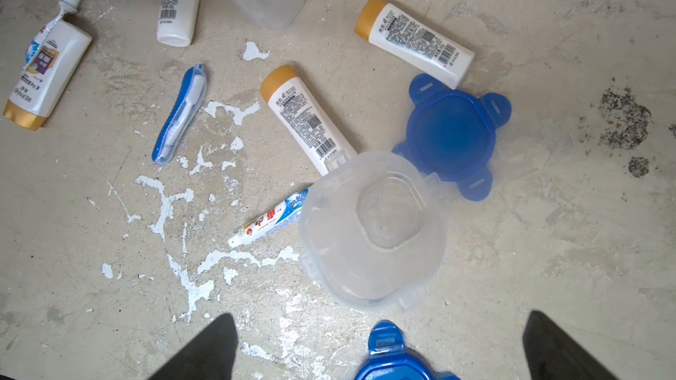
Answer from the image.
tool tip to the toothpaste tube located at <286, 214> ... 223 mm
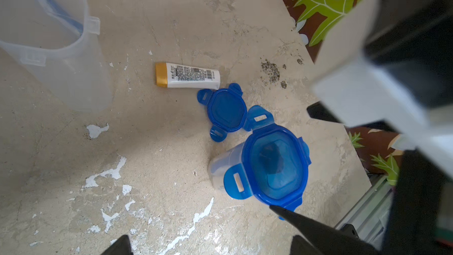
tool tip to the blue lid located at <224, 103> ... 284 mm
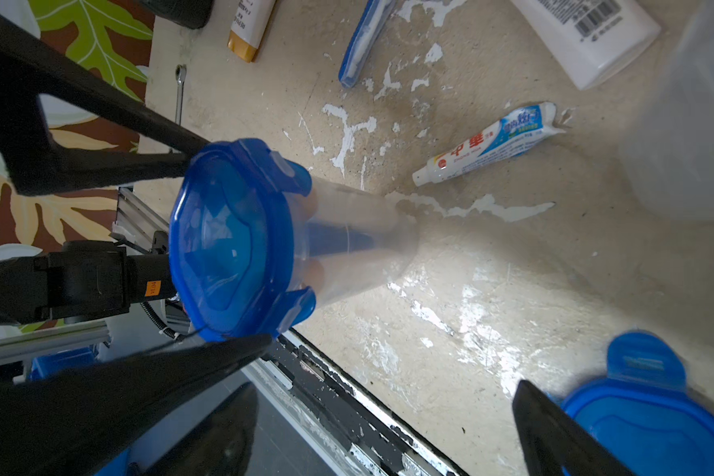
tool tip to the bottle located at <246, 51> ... 382 mm
